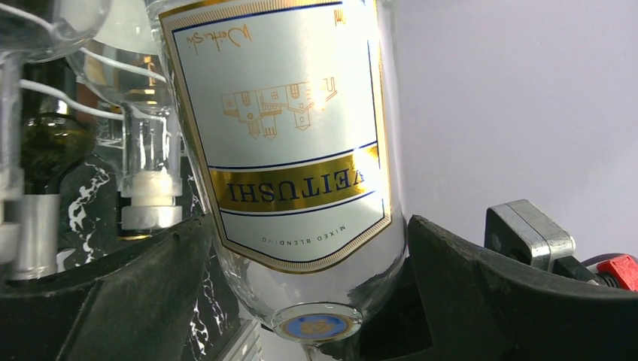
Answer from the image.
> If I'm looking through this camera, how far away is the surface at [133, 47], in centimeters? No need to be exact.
21 centimeters from the camera.
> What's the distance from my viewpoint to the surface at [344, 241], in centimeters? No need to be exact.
Approximately 11 centimeters.
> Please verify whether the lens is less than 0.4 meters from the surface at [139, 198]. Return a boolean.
true
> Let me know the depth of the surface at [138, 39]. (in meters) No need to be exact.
Around 0.22 meters.
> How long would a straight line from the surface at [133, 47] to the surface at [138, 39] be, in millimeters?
About 7 millimeters apart.
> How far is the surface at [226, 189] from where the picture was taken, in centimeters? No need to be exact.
The depth is 11 centimeters.
